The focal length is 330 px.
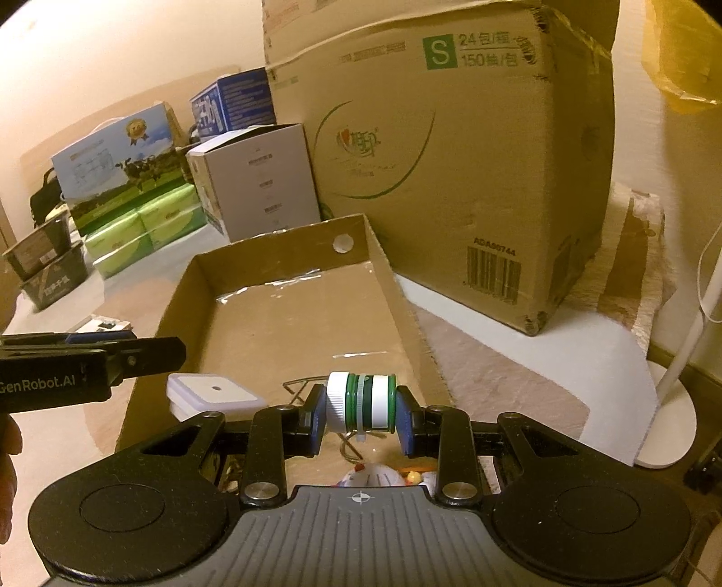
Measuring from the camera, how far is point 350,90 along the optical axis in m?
0.285

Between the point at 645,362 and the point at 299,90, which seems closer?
the point at 645,362

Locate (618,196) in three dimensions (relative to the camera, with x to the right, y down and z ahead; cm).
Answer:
(52.4, -23.6, 50.6)

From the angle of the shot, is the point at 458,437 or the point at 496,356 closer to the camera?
the point at 458,437

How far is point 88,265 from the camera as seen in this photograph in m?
0.623

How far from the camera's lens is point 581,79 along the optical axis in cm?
18.2

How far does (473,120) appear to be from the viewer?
0.695 feet

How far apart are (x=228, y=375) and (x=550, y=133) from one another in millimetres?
331

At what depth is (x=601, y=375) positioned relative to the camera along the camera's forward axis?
0.756ft

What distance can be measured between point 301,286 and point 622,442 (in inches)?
14.41

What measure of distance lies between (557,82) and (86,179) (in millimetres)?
776

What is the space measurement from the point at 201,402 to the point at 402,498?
18.5 cm

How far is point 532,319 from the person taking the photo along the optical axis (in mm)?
270

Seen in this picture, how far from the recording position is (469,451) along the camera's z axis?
7.1cm

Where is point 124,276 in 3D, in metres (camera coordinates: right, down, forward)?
(-0.459, -0.072, 0.541)

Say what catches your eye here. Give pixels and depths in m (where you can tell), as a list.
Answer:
- tray (271, 253): 0.388 m
- wire rack (300, 391)

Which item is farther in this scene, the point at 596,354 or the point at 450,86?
the point at 596,354

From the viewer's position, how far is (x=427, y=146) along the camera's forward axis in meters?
0.259
